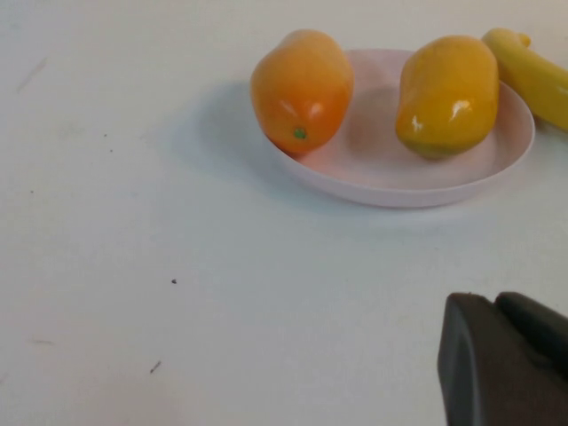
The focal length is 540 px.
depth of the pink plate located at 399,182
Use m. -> It's 0.342 m away.
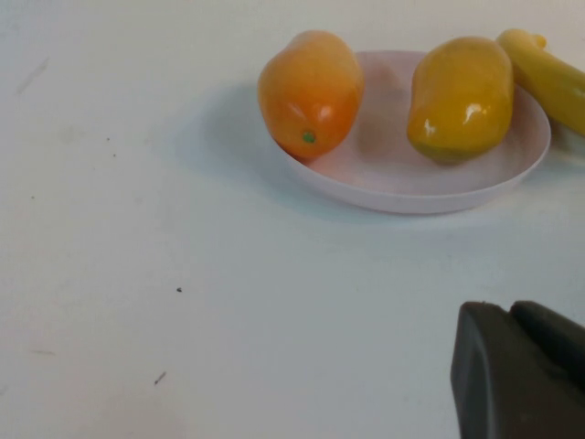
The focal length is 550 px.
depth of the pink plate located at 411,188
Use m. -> It's 0.342 m away.
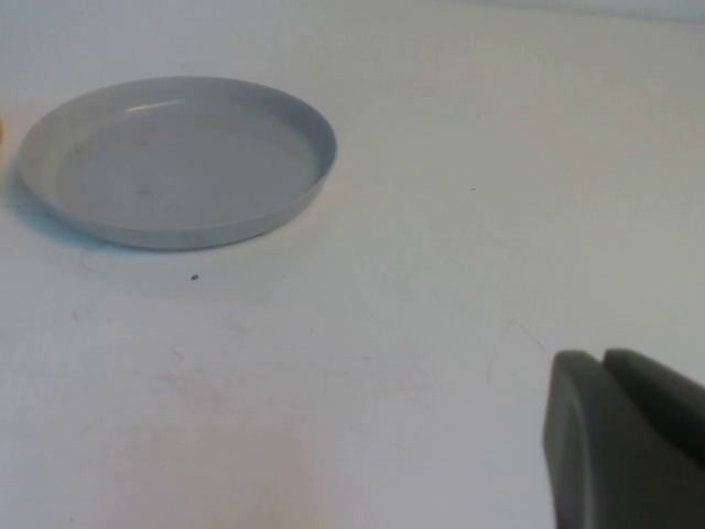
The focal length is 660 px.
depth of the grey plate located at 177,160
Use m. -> It's 0.440 m away.
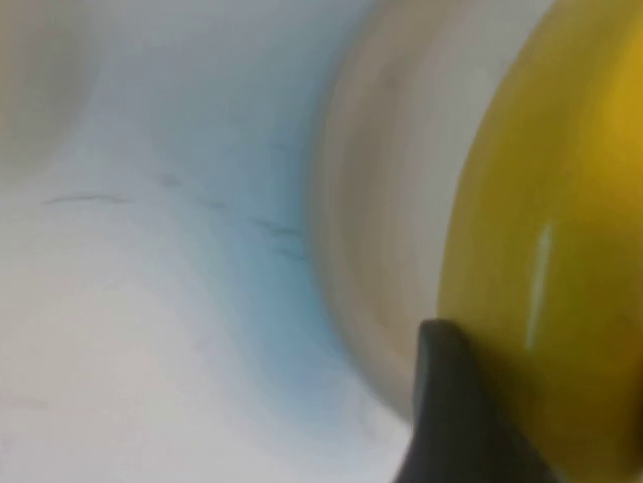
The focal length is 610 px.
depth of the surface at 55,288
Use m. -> It's 0.216 m away.
